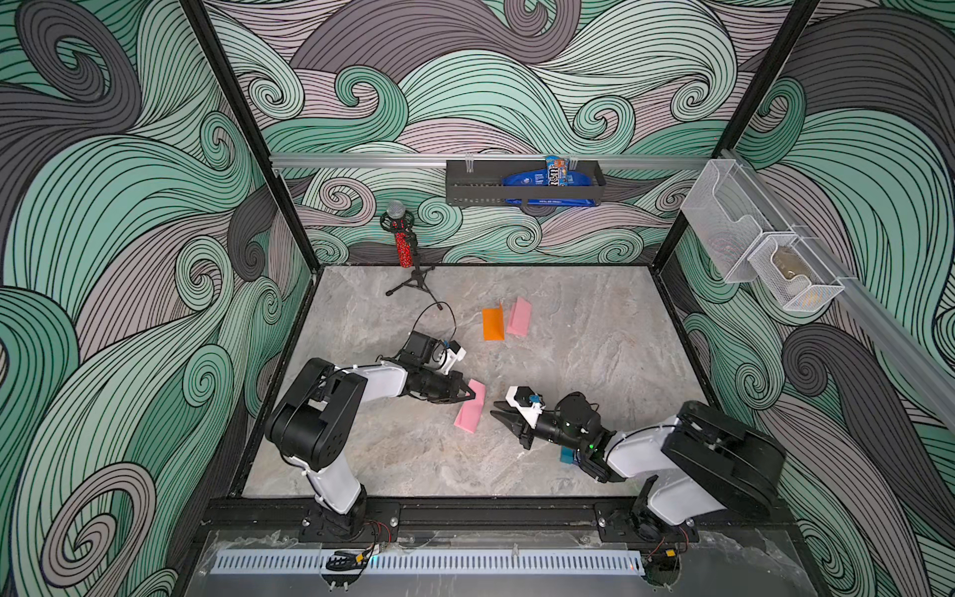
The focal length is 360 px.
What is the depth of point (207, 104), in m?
0.779
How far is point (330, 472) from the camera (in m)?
0.545
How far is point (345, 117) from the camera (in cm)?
88.5
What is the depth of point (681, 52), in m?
0.788
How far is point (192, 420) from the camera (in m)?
0.731
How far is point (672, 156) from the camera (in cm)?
97.6
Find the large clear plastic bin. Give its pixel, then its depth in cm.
(727, 216), 80.1 cm
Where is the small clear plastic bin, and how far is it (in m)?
(792, 273), 0.671 m
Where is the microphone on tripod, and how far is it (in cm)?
(397, 219), 100.3 cm
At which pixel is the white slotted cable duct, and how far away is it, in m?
(387, 560), 0.711 m
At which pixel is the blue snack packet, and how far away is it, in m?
(557, 174), 0.917 m
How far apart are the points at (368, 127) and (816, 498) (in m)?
1.270
